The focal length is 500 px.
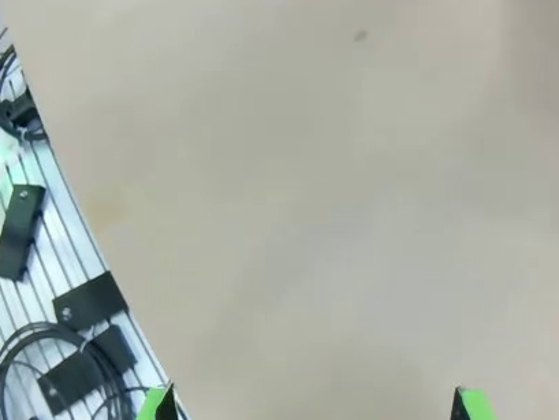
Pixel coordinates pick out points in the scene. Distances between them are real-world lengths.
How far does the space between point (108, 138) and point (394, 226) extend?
1.069ft

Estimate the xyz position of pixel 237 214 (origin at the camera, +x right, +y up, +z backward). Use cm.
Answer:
(-4.1, -0.4, -47.6)

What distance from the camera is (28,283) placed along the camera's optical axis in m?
0.675

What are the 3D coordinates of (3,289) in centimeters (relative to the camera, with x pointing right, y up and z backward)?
(-43.2, -11.5, -68.1)

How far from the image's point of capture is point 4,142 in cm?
74.9

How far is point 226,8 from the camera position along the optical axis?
21.91 inches

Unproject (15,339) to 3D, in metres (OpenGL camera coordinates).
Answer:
(-0.391, -0.183, -0.640)

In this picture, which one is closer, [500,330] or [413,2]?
[500,330]

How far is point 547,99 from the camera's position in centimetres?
44.9

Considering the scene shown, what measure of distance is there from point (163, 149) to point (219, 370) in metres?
0.235

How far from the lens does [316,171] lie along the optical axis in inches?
18.62

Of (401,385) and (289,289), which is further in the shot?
(289,289)

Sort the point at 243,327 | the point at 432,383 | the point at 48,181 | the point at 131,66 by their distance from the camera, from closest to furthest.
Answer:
the point at 432,383 → the point at 243,327 → the point at 131,66 → the point at 48,181

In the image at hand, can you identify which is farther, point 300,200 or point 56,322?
point 56,322

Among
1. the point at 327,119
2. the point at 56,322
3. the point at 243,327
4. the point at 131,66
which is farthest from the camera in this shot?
the point at 56,322

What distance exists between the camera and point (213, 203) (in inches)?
19.06

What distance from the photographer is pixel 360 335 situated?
420mm

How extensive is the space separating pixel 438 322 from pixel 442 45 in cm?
28.6

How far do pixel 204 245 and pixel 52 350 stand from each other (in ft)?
1.095

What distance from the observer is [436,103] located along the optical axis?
47.0 centimetres

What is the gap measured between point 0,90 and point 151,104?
0.422 metres

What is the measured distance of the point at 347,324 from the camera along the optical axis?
1.394 ft

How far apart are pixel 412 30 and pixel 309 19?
114 mm
